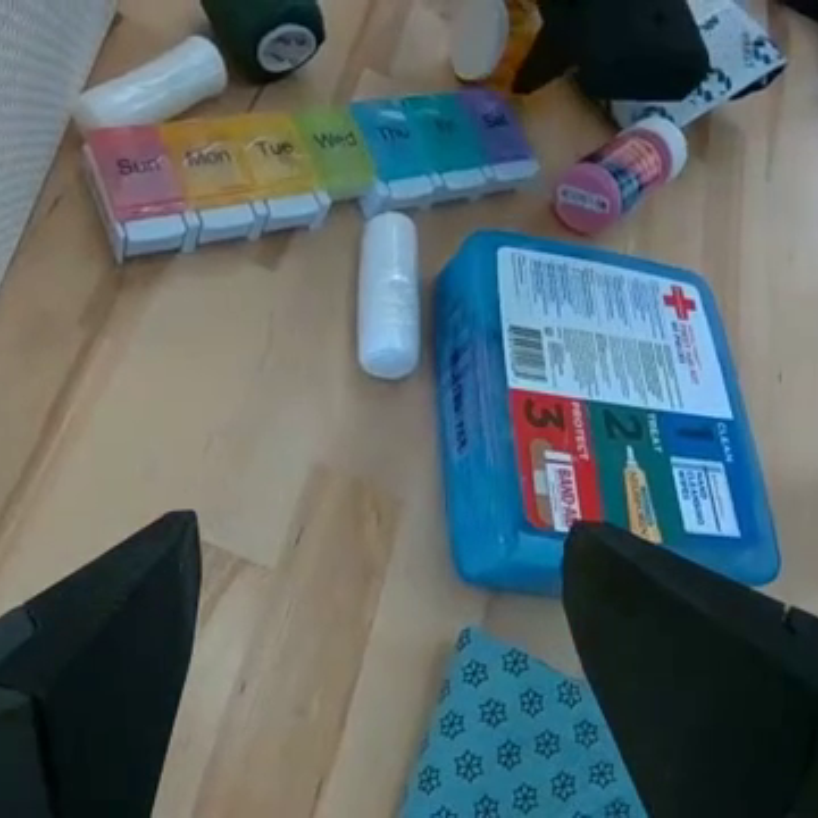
Operator: How far left or right should I steer the arm to line up with the blue first-aid box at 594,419?
Robot: Maybe 0.103 m right.
Operator: Sideways adjustment for the white bottle at 387,246?
Robot: From here, 0.022 m right.
Operator: For alignment with the white tube at 164,87, what lateral step should the arm take?
Robot: About 0.081 m left, I think.
Operator: In the camera on the hand, the white tube at 164,87 is how much up or down from the gripper center line?
Robot: Estimate: 0.083 m up.
Operator: Compute the distance along the gripper's forward axis from the finger tips to the white tube at 164,87.
Robot: 0.273 m ahead.
Operator: How much do I need to move up or down, in my own frame, to center the gripper on the white bottle at 387,246?
Robot: Moving 0.014 m up aligns it.
